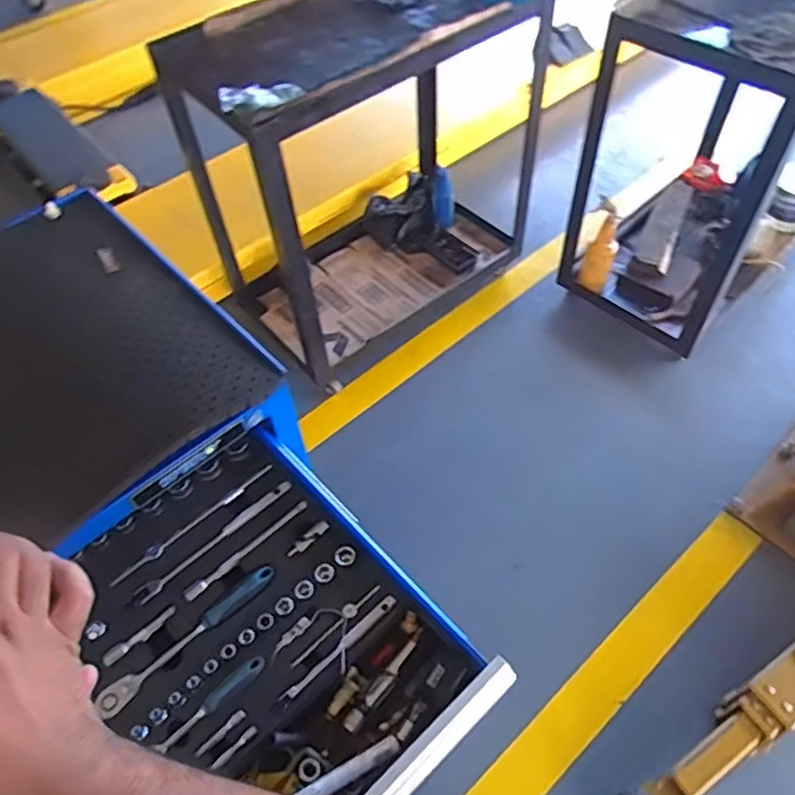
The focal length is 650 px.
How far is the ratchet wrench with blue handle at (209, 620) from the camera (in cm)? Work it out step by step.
Opposite edges: (98, 711), (269, 567)
Real size ≈ 20.9 cm
Apparent size = √((269 − 98)² + (711 − 567)²) = 224 px
Depth = focal length × real size / apparent size = 650 × 20.9 / 224 = 60.6 cm
